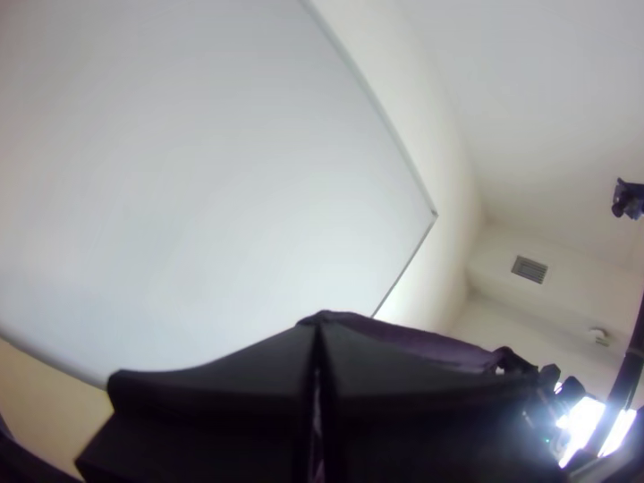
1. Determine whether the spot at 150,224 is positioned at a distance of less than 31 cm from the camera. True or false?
False.
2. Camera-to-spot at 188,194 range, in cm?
About 73.5 cm.
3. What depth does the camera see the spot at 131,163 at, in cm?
About 61.9 cm.
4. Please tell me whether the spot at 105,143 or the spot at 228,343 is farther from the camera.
The spot at 228,343.
